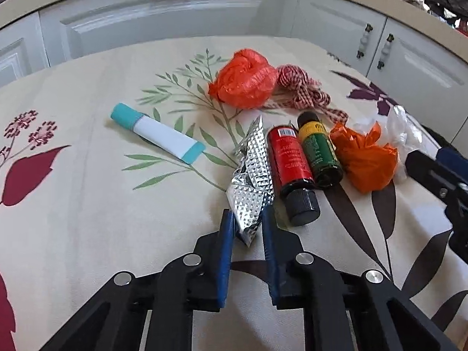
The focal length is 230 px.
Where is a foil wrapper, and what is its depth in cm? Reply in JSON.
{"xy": [249, 192], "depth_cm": 13.2}
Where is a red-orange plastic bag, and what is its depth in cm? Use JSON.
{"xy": [245, 83], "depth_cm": 16.6}
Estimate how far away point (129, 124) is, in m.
0.167
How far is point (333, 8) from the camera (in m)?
0.585
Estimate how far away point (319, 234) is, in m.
0.132
